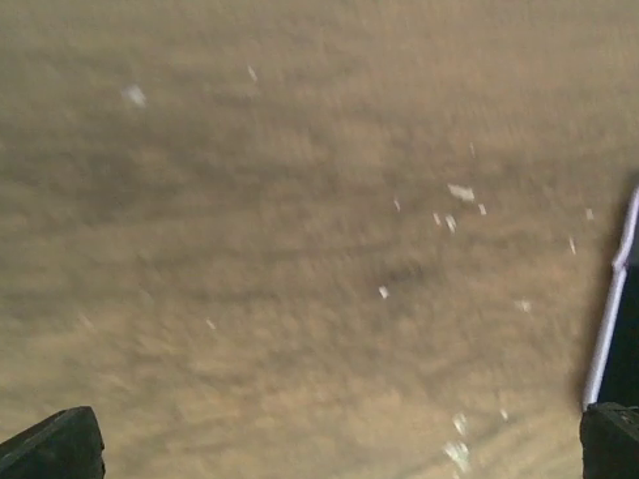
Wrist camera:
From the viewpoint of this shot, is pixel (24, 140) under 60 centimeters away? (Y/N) Y
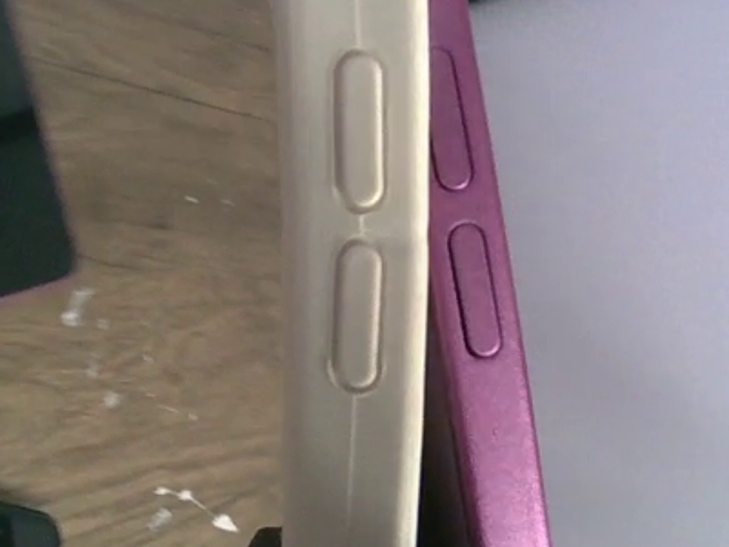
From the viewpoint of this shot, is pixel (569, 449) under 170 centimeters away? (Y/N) Y
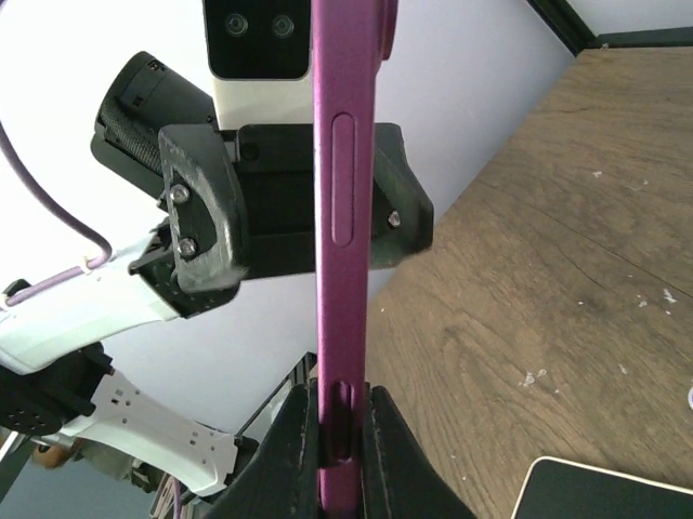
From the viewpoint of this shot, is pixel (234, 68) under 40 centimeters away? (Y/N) Y
